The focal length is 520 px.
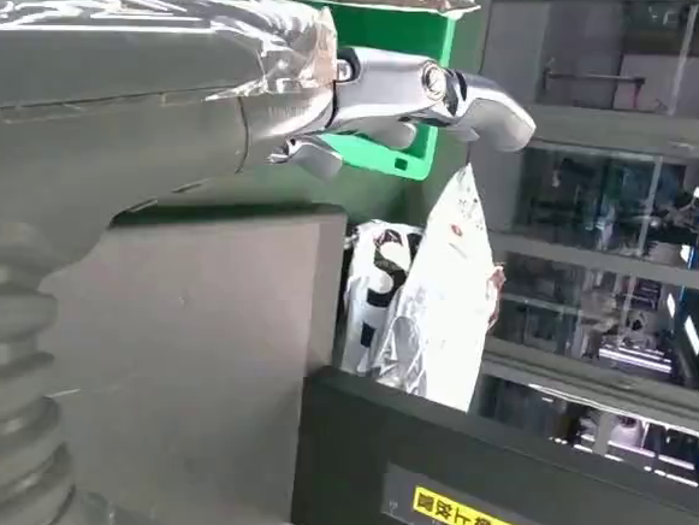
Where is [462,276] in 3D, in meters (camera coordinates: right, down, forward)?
(0.132, 0.016, 0.588)

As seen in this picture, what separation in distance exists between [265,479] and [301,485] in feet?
0.153

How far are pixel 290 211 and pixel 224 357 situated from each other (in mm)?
117

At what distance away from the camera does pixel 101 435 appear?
11.20 inches

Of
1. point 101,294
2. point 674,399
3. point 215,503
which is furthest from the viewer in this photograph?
point 674,399

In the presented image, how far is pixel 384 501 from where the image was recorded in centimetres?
41.6

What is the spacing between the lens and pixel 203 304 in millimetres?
333

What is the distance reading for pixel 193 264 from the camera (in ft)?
1.046

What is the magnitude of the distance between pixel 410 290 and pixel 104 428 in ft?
1.033

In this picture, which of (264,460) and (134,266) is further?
(264,460)

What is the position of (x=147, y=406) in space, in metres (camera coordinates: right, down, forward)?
(-0.115, 0.083, 0.308)

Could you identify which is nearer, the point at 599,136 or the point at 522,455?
the point at 522,455

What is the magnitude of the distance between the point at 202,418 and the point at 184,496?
0.052 m

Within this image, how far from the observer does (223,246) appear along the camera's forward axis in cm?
33.9

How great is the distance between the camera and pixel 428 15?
37.8 centimetres

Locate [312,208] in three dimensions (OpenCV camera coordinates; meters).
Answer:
(-0.029, -0.043, 0.421)

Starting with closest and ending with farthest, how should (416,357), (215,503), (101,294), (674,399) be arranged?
1. (101,294)
2. (215,503)
3. (416,357)
4. (674,399)

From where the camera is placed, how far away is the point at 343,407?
1.411 feet

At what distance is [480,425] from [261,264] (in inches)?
8.10

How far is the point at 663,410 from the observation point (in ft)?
6.329

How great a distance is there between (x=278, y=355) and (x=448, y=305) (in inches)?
9.00

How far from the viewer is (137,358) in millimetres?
296
